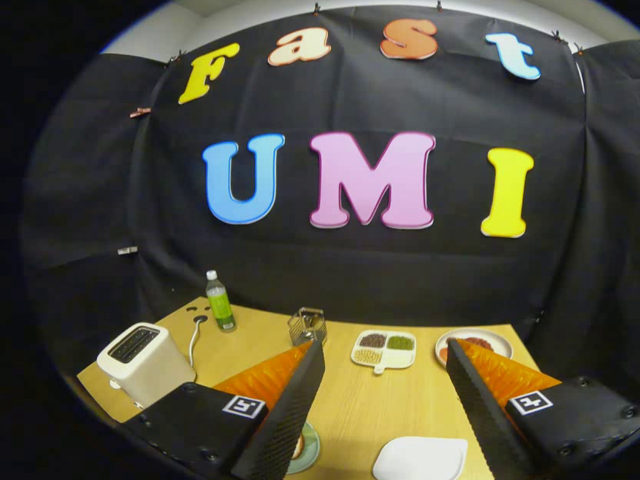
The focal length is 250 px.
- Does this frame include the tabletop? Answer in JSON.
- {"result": true}
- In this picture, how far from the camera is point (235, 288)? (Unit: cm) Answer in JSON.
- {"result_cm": 90.9}
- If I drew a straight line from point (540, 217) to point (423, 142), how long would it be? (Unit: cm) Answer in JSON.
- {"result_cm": 45.5}
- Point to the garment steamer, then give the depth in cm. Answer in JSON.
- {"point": null, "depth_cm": null}
